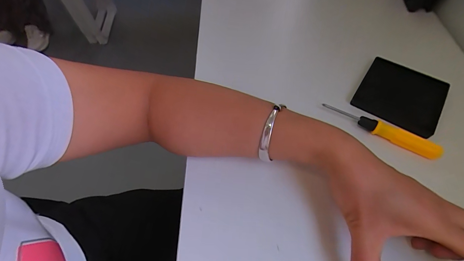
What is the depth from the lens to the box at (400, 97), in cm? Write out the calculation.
Edges: (362, 80), (440, 115)
True span across the line of sight ≈ 11.2 cm
Span in pixels = √((440 − 362)² + (115 − 80)²) = 85 px
Focal length ≈ 240 px
Depth = focal length × true span / span in pixels = 240 × 11.2 / 85 = 31.6 cm
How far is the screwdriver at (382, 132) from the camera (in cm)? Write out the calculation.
Edges: (321, 104), (441, 155)
True span across the line of sight ≈ 15.4 cm
Span in pixels = √((441 − 321)² + (155 − 104)²) = 130 px
Depth = focal length × true span / span in pixels = 240 × 15.4 / 130 = 28.4 cm
